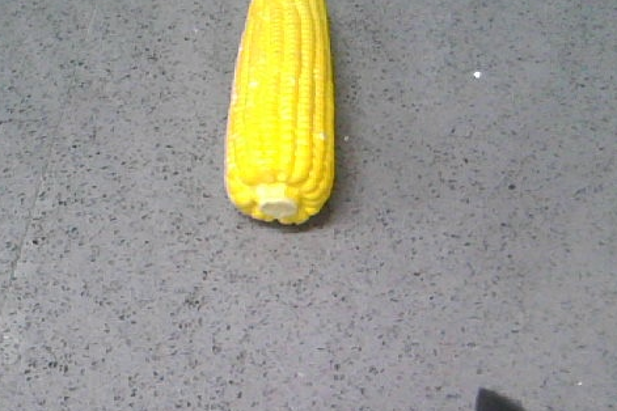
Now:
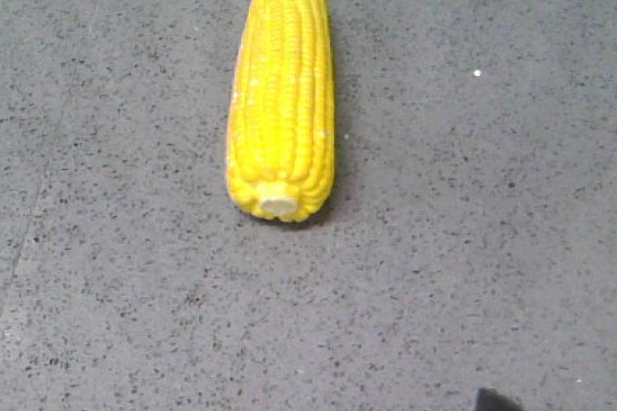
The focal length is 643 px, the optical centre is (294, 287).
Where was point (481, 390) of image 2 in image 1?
[481, 391]
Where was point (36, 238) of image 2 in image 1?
[34, 241]
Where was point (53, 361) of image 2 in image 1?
[52, 364]
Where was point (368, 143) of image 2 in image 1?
[368, 144]
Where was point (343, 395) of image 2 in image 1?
[343, 399]
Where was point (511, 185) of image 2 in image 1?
[511, 186]
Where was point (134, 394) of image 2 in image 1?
[133, 397]
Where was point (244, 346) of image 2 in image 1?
[243, 349]
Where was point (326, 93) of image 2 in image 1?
[326, 95]
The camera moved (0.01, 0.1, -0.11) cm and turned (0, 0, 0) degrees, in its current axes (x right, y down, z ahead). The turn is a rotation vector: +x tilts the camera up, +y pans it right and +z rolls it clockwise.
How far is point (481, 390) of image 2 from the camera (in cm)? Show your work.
Same point in image 1: (481, 391)
Lens distortion: small
Corrected for the turn = (481, 391) rotated by (0, 0, 0) degrees = (481, 391)
Shift in y = 391 - 390 = 1 px, too small to triangulate
Depth by eye ≈ 27.1 cm
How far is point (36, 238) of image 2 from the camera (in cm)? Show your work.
Same point in image 1: (34, 241)
Lens distortion: small
Corrected for the turn = (34, 241) rotated by (0, 0, 0) degrees = (34, 241)
Shift in y = 241 - 238 = 3 px, too small to triangulate
Depth by eye ≈ 31.0 cm
